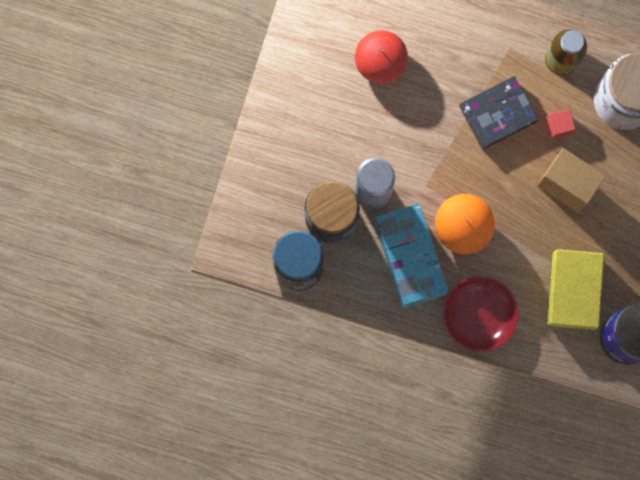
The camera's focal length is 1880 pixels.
The block @ <560, 123> sits 2.67 meters from the camera.
In the real scene, the block @ <560, 123> and the jar @ <331, 212> are separated by 0.36 meters, point to point.
The distance between the lens and the bowl @ <480, 314> is 2.66 meters.
The depth of the jar @ <331, 212> is 2.58 meters.
Measured in 3D, the distance from the bowl @ <480, 314> to the point at <91, 456> is 1.08 meters.
Measured in 3D, the distance from the point at <99, 380> to the point at <493, 292> is 1.08 meters.
